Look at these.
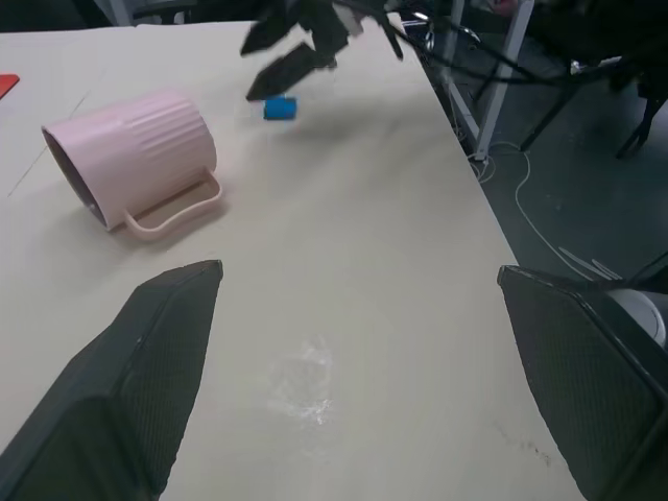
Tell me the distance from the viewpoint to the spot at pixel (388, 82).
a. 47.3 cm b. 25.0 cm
a.
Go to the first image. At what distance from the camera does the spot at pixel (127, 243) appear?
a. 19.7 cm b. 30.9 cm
b.
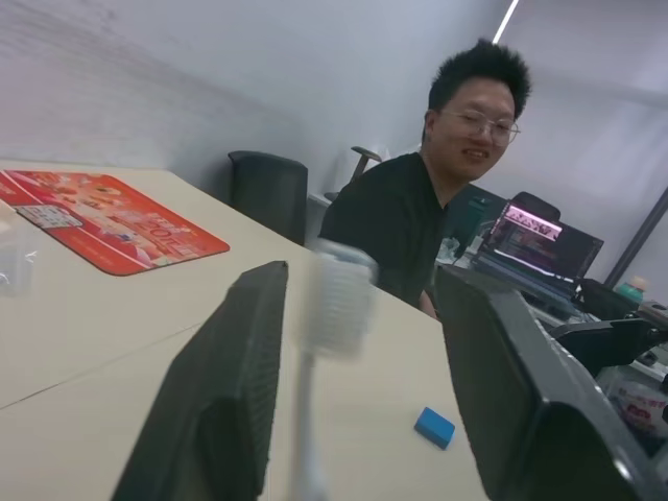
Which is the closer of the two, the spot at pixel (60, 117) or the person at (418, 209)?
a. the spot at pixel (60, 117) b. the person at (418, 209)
a.
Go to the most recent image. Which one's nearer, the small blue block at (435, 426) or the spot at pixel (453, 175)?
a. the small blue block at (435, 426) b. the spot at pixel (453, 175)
a.
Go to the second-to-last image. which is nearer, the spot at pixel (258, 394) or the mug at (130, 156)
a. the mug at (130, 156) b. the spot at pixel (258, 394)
b.
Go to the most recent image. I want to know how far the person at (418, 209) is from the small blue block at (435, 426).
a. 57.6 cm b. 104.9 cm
a.
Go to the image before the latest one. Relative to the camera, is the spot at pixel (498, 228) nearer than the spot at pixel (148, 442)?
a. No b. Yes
a.
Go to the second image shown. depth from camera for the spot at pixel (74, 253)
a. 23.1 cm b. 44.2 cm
b.
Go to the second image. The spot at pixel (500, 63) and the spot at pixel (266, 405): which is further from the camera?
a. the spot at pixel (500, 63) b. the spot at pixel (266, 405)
a.
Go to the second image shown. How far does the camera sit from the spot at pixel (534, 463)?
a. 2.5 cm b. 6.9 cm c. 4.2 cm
b.
